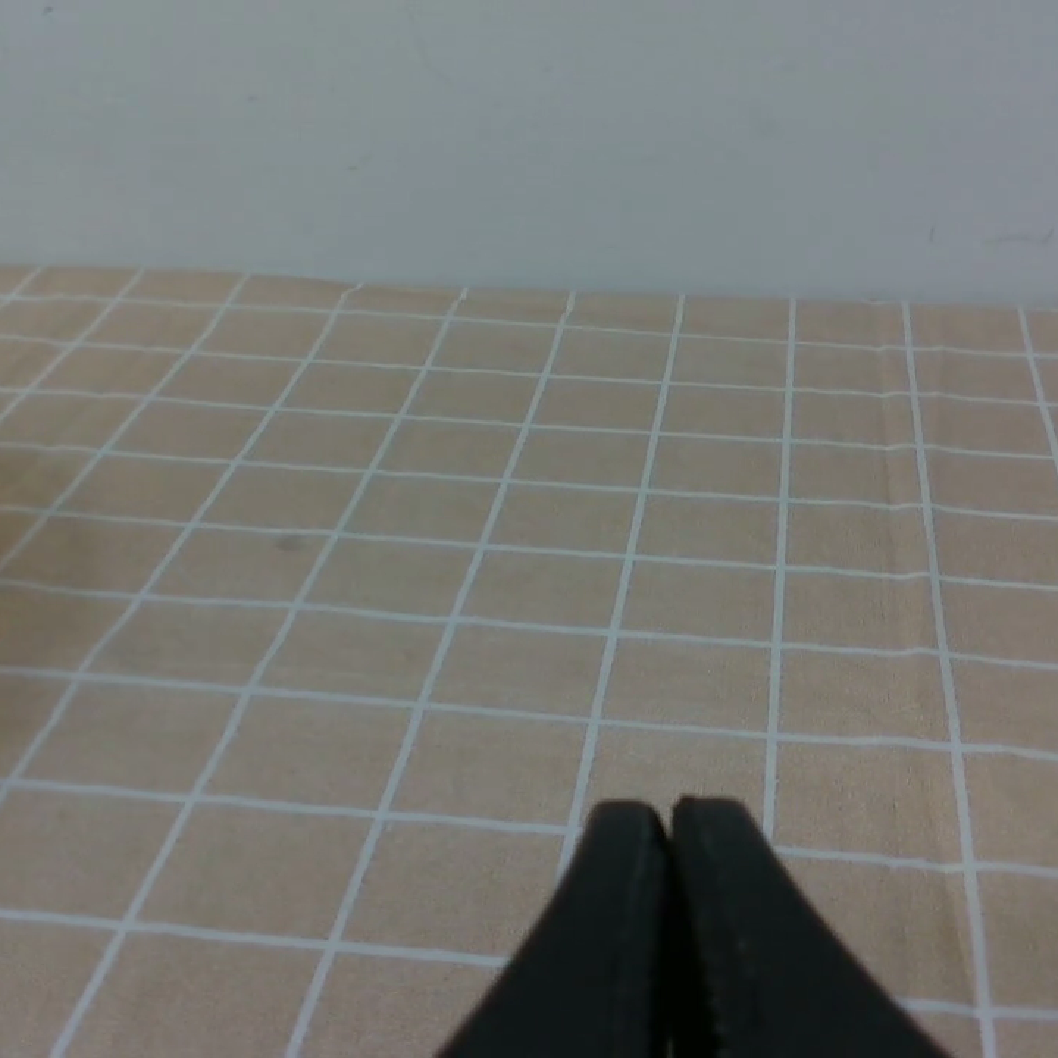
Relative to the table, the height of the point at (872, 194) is 0.051 m.
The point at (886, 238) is 0.031 m above the table.
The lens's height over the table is 0.247 m.
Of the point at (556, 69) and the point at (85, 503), the point at (556, 69) is higher.
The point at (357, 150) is 0.061 m above the table.
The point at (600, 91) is 0.091 m above the table.
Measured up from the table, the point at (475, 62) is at 0.101 m.
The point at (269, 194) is 0.039 m above the table.
